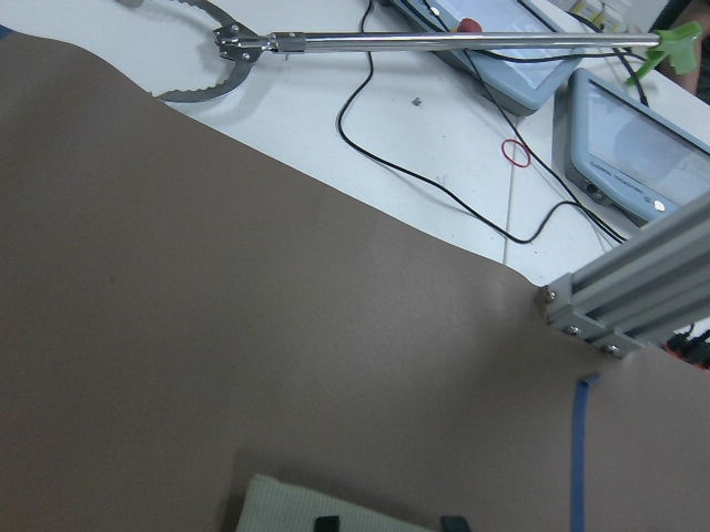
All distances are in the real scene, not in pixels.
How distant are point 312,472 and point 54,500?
10.5 centimetres

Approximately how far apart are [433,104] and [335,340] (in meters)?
0.404

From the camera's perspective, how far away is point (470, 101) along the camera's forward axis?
2.066ft

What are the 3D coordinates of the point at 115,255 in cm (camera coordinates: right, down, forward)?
(-11.6, -0.7, 25.0)

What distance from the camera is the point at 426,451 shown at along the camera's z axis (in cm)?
26.9

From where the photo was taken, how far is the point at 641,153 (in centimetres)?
69.0

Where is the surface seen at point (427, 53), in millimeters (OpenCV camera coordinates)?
(89, -268, 641)

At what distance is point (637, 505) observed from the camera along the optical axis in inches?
12.12

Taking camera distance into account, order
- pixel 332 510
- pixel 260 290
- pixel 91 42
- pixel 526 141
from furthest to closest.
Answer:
pixel 526 141 → pixel 91 42 → pixel 260 290 → pixel 332 510

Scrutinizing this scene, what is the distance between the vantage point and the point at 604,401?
33.6 cm

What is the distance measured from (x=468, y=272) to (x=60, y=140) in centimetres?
24.8

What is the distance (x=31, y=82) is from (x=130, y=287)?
0.130 m

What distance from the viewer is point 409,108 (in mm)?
574

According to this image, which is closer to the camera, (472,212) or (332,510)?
(332,510)

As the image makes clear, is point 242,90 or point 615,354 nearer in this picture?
point 615,354

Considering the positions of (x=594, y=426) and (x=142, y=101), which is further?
(x=594, y=426)

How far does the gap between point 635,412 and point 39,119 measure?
39.9 centimetres

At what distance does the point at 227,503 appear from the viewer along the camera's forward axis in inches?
8.66

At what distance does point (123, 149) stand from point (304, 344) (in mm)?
144

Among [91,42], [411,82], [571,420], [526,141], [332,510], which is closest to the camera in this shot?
[332,510]

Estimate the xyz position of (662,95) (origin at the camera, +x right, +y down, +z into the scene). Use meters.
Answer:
(0.525, -0.297, 0.879)

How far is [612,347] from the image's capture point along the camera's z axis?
34.4 cm

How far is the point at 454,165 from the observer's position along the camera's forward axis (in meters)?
0.559
